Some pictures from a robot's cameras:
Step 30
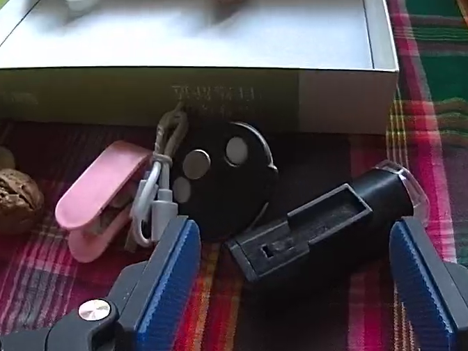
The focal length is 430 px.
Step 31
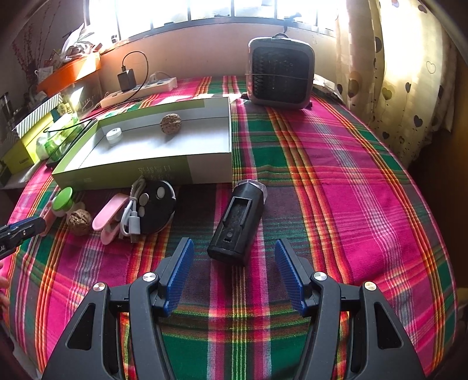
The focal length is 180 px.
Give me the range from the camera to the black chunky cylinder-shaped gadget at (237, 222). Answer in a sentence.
From the viewpoint of this photo, the black chunky cylinder-shaped gadget at (237, 222) is 4.9 in away.
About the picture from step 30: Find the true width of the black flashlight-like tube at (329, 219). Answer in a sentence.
Edge to edge, the black flashlight-like tube at (329, 219) spans 1.0 in.
